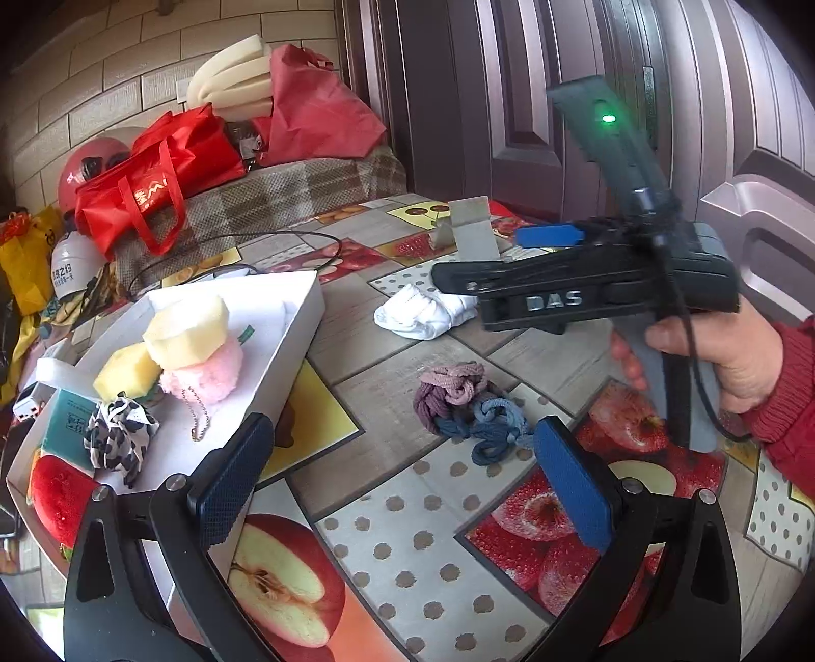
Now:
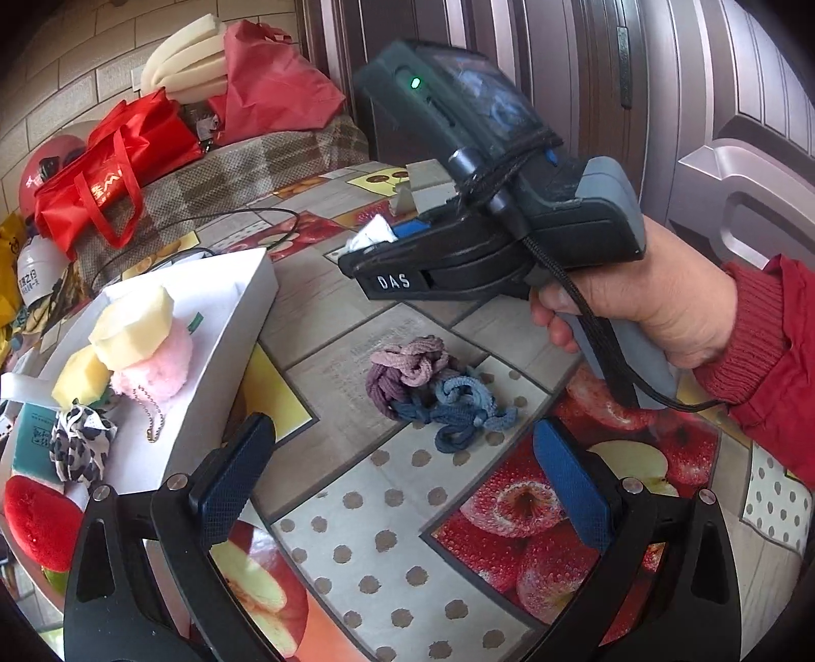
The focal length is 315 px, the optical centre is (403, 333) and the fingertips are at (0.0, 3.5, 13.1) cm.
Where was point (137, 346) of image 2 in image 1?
[195, 349]
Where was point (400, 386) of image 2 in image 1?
[444, 404]
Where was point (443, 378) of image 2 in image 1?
[482, 399]
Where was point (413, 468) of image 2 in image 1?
[451, 477]
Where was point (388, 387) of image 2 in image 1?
[434, 404]
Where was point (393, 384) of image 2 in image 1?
[439, 401]
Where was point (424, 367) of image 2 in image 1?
[467, 388]
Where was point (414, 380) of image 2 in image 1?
[458, 399]
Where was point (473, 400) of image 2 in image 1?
[507, 420]
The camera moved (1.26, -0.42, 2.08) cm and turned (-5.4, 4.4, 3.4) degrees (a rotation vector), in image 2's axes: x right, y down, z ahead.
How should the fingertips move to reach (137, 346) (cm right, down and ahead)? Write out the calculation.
Match in image 1: (195, 349)
Lens distortion: too large to triangulate
Depth ≈ 13.3 cm
Right of the camera ≈ -15.3 cm
Down from the camera ≈ 0.7 cm
From the fingertips = (right, down, depth) - fingertips = (-15.3, 0.7, 13.3) - (0.0, 3.5, 13.1) = (-15.3, -2.8, 0.2) cm
Between the fingers? no
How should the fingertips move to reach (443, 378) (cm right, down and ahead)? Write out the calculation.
Match in image 1: (482, 399)
Lens distortion: too large to triangulate
Depth ≈ 15.8 cm
Right of the camera = (x - centre x) · depth / focal length = (443 - 403) · 15.8 / 315 = 2.0 cm
Down from the camera = (y - centre y) · depth / focal length = (378 - 333) · 15.8 / 315 = 2.3 cm
From the fingertips = (right, down, depth) - fingertips = (2.0, 2.3, 15.8) - (0.0, 3.5, 13.1) = (2.0, -1.2, 2.7) cm
Between the fingers? no
